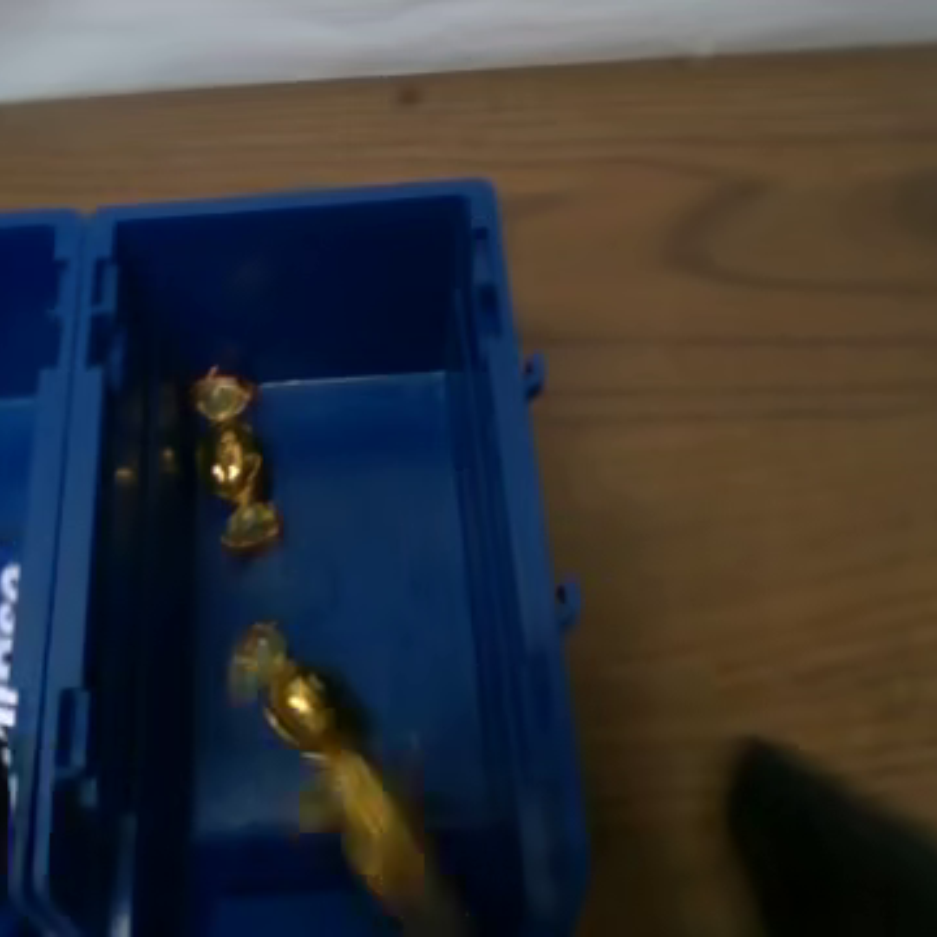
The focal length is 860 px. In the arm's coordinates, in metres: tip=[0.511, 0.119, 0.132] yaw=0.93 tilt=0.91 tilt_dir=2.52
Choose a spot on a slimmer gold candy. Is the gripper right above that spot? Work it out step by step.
Slimmer gold candy: pixel (230, 451)
Going straight down, the gripper lands at: (392, 796)
Error right in the picture ≈ -0.051 m
Error up in the picture ≈ 0.097 m
Picture right, in the arm's axes = (cos(yaw), sin(yaw)) = (cos(0.93), sin(0.93)) = (0.598, 0.802)
Picture up, in the arm's axes = (-sin(yaw), cos(yaw)) = (-0.802, 0.598)
Move = error right * picture right + error up * picture up = -0.051 * (0.598, 0.802) + 0.097 * (-0.802, 0.598) = (-0.108, 0.017) m
Target = tip + move = (0.511, 0.119) + (-0.108, 0.017) = (0.403, 0.136) m
Distance to move = sqrt((-0.108)^2 + 0.017^2) = 0.109 m
Lined up (within 0.02 m)? 0.109 >= 0.02, so no
